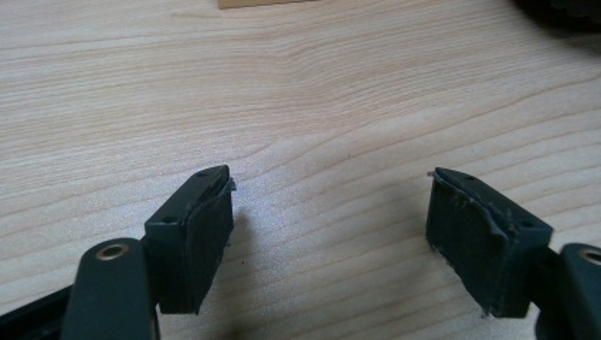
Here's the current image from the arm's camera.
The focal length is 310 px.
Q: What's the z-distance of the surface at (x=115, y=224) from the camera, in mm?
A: Estimated at 107 millimetres.
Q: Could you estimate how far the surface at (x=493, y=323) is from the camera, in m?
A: Looks like 0.090 metres.
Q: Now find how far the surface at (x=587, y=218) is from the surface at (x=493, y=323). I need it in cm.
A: I get 5.6 centimetres.
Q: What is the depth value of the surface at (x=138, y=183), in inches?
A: I'd say 4.5 inches.
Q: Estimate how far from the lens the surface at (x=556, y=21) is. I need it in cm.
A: 16.2 centimetres.
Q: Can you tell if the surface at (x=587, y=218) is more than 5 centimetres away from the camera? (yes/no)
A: Yes
